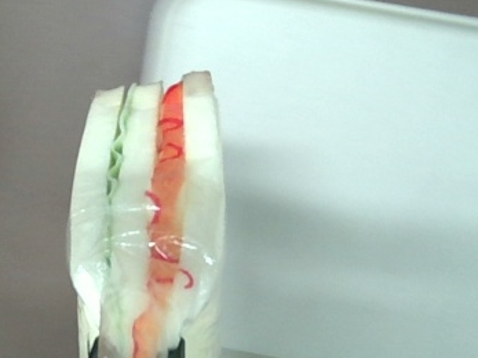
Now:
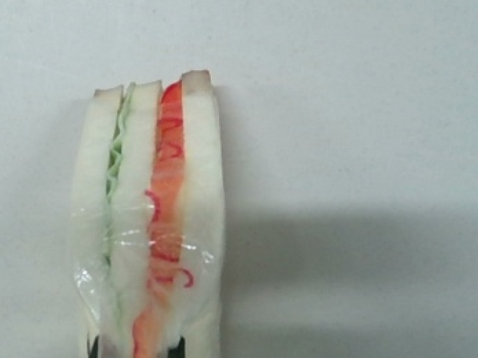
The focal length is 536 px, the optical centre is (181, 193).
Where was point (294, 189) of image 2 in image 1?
out of view
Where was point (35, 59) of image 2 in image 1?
[366, 102]
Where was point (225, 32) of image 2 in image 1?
out of view
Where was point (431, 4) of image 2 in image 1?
out of view
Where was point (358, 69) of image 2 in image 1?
out of view
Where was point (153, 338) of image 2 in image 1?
moved
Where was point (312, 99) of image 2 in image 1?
out of view
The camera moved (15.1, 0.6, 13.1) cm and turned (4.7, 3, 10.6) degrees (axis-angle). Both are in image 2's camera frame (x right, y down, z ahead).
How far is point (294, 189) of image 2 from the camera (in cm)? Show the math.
In image 1: out of view, so can't triangulate
Depth ≈ 22.6 cm
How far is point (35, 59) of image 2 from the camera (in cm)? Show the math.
In image 1: (366, 102)
Lens distortion: small
With the camera's turn undone = (366, 102) rotated by (-4.7, -3, -10.6) degrees = (318, 119)
Disparity in x = 318 - 35 = 283 px
Pixels from centre = 318 - 181 = 137 px
Depth = (focal length · move right - pixels from centre · move ahead) / disparity = (536 · 15.1 - 137 · 13.1) / 283 = (8093.6 - 1794.7) / 283 = 6298.9 / 283 = 22.3 cm
